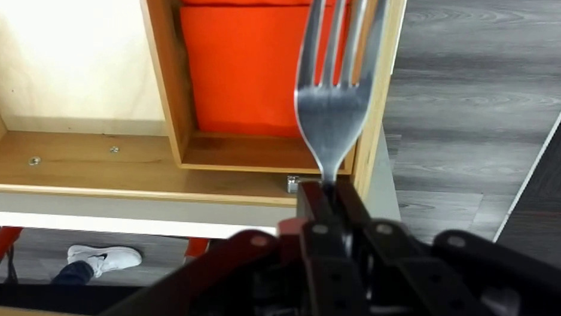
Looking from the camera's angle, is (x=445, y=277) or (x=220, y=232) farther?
(x=220, y=232)

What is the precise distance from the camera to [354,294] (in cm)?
9.3

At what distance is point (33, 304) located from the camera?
16.37 inches

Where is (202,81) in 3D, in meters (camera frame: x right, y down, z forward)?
(-0.069, -0.067, 0.382)

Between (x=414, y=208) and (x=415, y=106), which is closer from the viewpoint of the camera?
(x=415, y=106)

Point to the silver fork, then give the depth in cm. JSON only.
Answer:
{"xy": [332, 107], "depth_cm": 16.9}

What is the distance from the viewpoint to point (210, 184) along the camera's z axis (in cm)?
39.2

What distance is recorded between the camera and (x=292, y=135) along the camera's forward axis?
41.1 centimetres

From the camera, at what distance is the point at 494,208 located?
1.59 meters

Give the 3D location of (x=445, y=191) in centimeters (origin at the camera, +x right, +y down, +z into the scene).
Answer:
(55.9, 11.4, 154.0)

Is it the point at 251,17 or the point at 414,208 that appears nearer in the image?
the point at 251,17

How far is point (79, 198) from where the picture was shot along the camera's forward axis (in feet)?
1.29

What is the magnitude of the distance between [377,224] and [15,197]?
1.258 feet

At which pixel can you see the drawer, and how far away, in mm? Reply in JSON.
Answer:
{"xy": [73, 70], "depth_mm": 406}

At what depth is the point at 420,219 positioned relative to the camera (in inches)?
64.33

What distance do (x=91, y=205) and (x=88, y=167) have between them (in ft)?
0.15

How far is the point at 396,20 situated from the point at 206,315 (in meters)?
0.23

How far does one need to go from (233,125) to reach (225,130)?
1.1 cm

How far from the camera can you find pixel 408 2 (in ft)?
3.71
